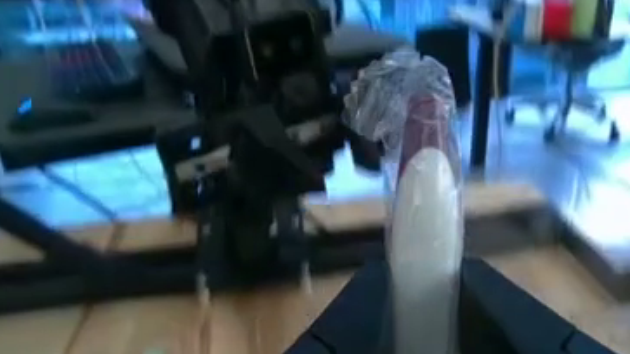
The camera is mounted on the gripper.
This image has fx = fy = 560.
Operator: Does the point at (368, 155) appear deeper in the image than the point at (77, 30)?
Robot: No
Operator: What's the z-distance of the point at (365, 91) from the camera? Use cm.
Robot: Around 14.1 cm
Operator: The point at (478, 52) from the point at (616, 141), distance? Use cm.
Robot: Around 126.1 cm
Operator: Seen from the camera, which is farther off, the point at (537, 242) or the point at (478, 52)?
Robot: The point at (478, 52)
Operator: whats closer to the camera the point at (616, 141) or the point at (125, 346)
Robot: The point at (125, 346)
